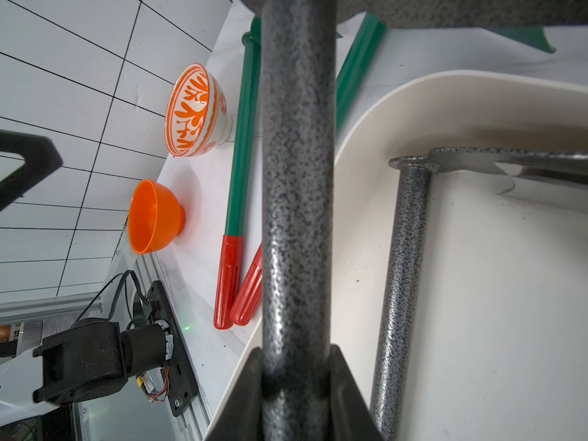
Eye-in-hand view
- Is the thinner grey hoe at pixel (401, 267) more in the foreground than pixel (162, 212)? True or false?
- True
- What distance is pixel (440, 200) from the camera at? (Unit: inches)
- Depth: 7.4 in.
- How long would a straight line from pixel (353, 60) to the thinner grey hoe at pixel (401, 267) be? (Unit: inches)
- Around 6.4 in.
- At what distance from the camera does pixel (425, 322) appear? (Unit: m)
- Estimated at 0.185 m.
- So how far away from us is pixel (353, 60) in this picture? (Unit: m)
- Approximately 0.210 m.
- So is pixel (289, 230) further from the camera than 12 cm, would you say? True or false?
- False
